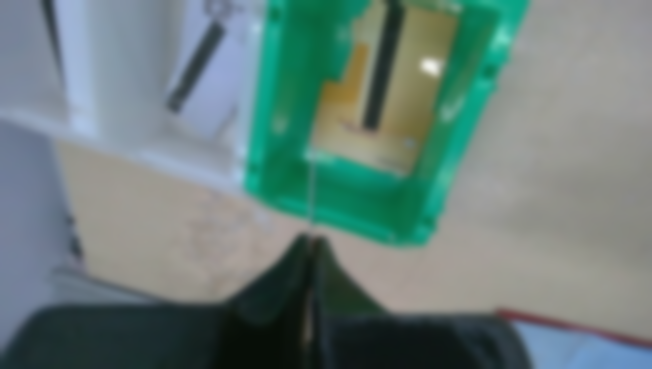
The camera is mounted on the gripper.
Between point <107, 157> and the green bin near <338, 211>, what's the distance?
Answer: 253 mm
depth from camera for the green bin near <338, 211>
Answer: 254 mm
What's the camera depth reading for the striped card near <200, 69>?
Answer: 259 mm
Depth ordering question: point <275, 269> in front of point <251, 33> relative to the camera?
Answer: yes
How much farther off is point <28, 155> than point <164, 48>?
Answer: 100 mm
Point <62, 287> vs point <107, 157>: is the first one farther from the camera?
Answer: yes
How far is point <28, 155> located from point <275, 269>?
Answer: 413 mm
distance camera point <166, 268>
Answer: 381 mm
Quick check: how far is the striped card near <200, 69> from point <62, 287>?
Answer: 377 mm
